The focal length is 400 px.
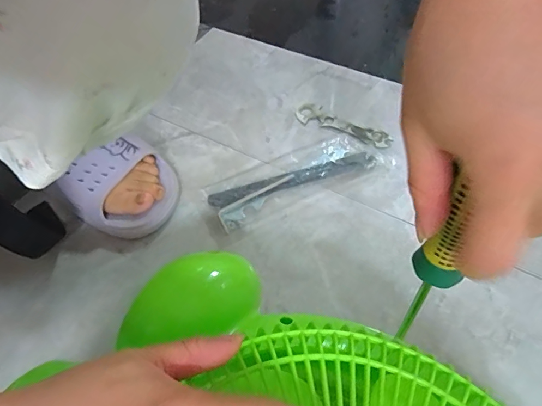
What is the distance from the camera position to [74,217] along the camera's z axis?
1.532 ft

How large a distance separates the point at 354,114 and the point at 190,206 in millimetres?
248

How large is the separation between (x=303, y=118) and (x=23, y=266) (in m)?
0.371

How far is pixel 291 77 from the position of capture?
591 mm

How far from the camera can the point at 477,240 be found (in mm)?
145

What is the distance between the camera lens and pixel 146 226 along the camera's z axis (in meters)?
0.436

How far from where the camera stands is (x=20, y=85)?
0.176 m

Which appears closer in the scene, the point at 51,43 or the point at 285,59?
the point at 51,43

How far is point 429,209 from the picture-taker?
0.554 ft

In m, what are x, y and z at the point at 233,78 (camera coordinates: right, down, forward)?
(-0.055, -0.182, 0.589)

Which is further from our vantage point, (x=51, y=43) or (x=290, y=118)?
(x=290, y=118)

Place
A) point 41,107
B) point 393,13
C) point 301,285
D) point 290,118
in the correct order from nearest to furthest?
1. point 41,107
2. point 301,285
3. point 290,118
4. point 393,13

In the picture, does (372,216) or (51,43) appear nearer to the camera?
(51,43)

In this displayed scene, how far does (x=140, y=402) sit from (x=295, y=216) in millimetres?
298

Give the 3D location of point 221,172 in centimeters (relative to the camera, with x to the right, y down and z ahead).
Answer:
(-6.0, -3.7, 48.9)

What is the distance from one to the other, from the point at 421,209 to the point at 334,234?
0.255 meters

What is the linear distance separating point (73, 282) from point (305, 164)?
0.283 metres

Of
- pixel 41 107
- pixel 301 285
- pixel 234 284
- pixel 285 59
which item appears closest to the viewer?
pixel 41 107

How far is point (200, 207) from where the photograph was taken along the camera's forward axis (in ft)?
1.515

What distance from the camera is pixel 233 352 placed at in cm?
20.8

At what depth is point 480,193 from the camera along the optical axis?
0.131 meters

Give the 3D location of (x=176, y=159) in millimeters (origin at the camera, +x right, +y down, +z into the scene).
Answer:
(-118, -54, 505)

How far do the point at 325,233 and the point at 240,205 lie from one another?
0.097 meters
